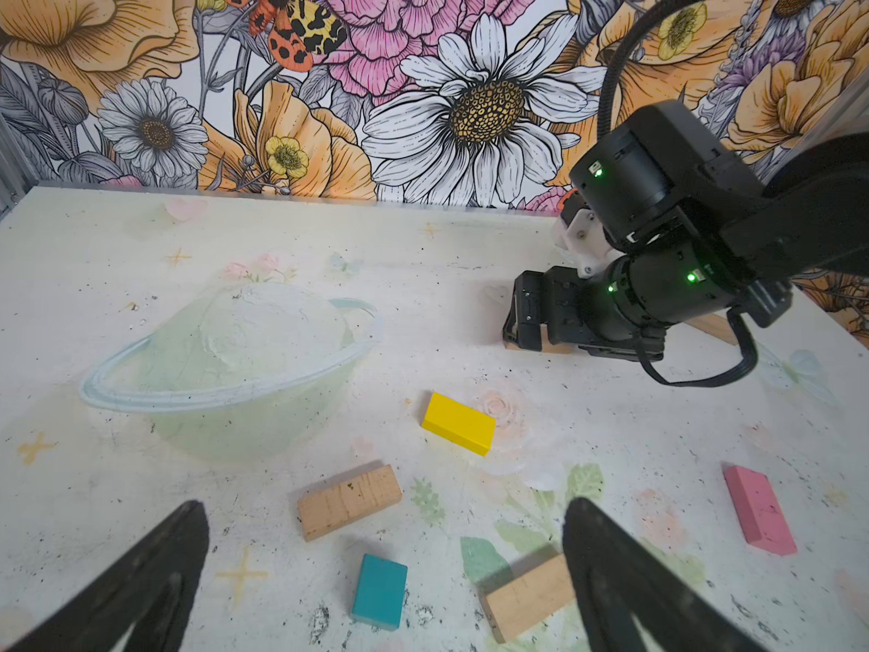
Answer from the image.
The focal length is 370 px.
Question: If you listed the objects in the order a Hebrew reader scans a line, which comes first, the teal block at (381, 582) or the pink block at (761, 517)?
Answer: the pink block

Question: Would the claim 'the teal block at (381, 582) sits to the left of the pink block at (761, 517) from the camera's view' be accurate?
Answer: yes

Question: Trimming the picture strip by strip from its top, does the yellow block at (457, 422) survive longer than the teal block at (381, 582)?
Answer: no

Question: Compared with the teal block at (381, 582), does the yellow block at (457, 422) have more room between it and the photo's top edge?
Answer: no

